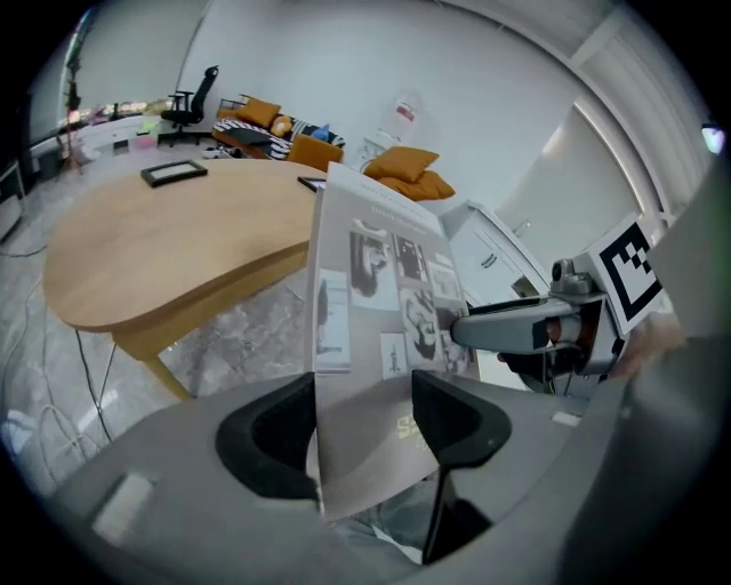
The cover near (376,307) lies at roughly 10.5 cm from the camera.
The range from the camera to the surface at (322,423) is 7.1 cm.
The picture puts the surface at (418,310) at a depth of 11.8 cm.
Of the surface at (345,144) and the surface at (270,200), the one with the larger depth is the surface at (345,144).
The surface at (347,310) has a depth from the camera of 9.8 cm.
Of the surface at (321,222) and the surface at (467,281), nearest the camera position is the surface at (321,222).
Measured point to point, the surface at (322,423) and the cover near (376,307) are 6.9 cm apart.
